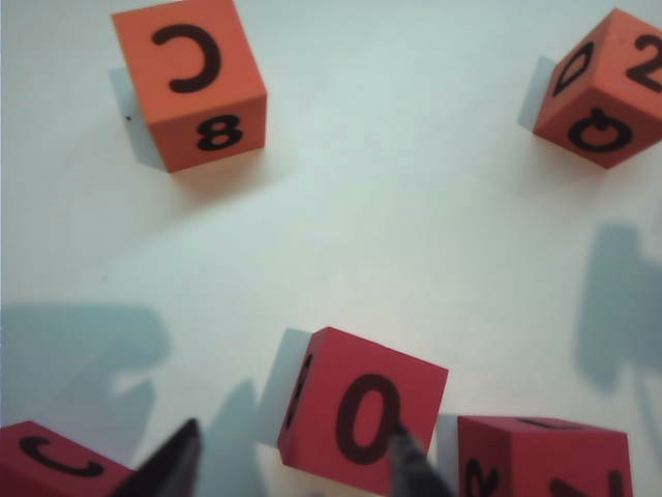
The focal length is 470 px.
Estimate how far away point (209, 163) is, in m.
0.24
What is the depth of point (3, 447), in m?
0.16
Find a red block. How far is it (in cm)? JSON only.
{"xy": [511, 456], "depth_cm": 17.9}
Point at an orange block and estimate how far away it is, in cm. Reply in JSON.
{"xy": [199, 85], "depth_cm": 19.1}
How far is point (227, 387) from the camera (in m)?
0.21
